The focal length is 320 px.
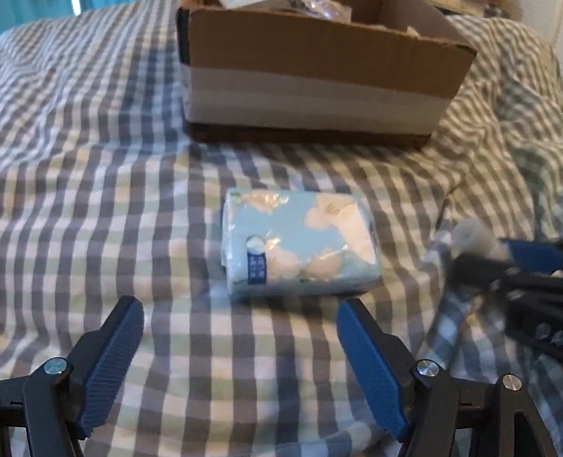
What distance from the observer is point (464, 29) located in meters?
0.342

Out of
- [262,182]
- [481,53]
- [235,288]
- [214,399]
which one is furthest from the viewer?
[481,53]

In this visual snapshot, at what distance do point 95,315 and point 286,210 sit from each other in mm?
109

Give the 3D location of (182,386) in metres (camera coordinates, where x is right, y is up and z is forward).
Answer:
(-0.040, -0.068, 0.120)

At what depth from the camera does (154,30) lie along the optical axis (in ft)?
1.071

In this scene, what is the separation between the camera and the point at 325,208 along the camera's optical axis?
0.535 ft

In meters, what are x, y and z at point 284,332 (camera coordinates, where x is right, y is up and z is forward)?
(0.002, -0.048, 0.144)

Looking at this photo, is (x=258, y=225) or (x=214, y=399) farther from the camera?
(x=258, y=225)

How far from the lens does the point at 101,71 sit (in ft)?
0.876

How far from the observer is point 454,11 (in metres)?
1.524

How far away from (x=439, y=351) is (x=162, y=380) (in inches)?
5.50

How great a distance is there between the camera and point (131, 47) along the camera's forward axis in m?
0.296

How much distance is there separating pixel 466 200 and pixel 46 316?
0.292 m

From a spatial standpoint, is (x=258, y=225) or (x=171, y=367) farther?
(x=258, y=225)

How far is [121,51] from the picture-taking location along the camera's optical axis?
290 millimetres

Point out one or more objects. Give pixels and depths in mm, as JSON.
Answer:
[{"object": "light-blue tissue pack", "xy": [300, 249], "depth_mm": 146}, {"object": "cardboard box", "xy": [318, 77], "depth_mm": 194}, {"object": "grey checked bedspread", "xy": [5, 182], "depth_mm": 164}]

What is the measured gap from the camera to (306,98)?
209 millimetres

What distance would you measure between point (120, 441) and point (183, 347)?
52mm
